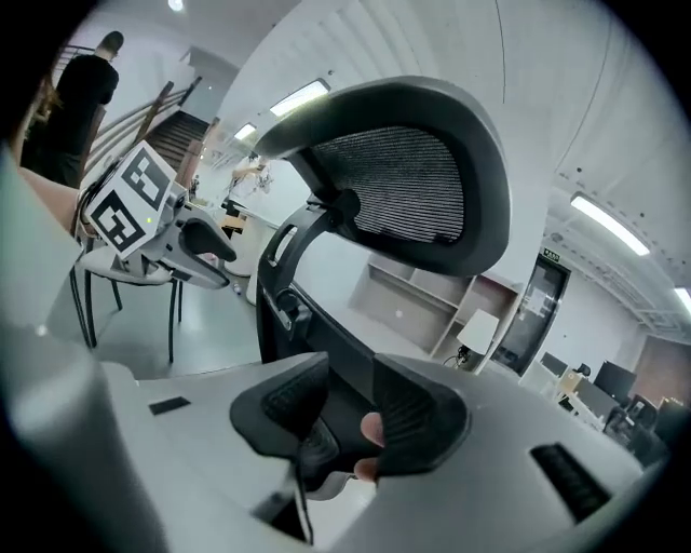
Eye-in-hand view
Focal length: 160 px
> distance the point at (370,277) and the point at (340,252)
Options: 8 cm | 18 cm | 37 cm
37 cm
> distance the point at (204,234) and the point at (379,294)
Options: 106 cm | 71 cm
106 cm
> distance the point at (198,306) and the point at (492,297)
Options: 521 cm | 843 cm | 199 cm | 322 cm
199 cm
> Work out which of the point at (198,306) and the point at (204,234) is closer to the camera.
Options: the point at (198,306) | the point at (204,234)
the point at (204,234)
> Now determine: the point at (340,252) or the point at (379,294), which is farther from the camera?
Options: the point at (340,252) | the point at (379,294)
the point at (340,252)
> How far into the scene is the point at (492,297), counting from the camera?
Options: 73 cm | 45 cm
73 cm
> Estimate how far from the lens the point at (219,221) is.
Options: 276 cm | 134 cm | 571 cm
134 cm
